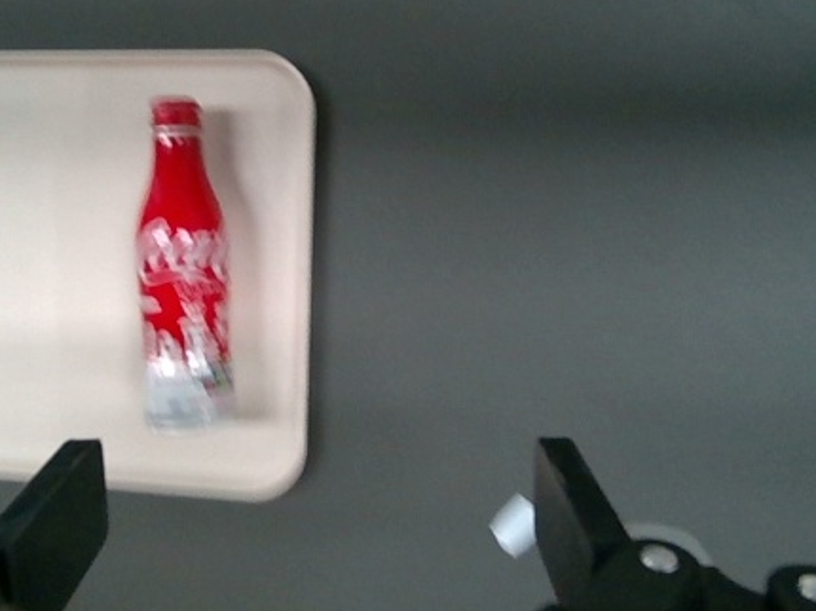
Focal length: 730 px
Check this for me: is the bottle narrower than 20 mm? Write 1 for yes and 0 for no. 0
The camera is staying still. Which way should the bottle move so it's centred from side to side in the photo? right
